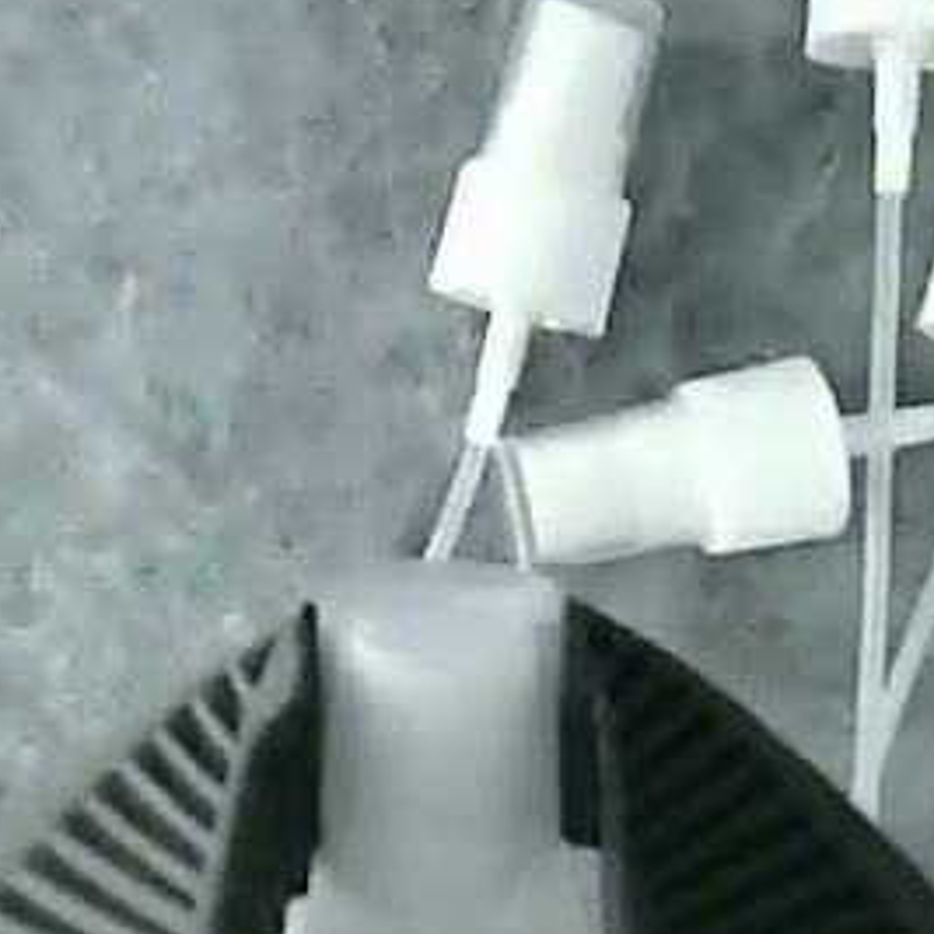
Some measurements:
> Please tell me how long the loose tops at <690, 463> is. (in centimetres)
4 cm
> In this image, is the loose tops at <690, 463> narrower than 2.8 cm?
Yes
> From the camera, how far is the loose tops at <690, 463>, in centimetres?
18 cm
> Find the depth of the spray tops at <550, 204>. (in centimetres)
18 cm
